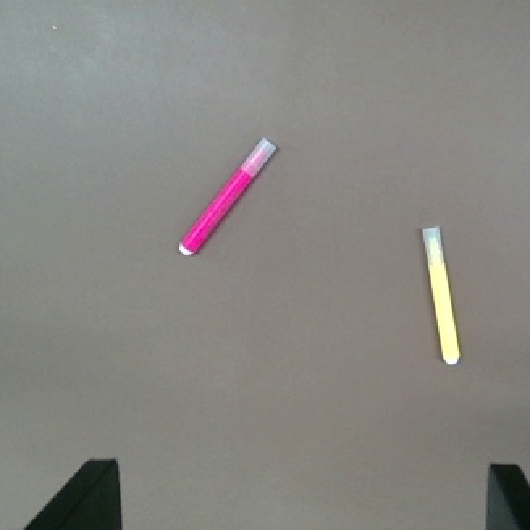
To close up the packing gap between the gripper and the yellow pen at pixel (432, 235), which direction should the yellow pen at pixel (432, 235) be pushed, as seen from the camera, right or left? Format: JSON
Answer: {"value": "left"}
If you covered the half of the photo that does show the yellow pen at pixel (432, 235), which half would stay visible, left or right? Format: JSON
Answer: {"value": "left"}
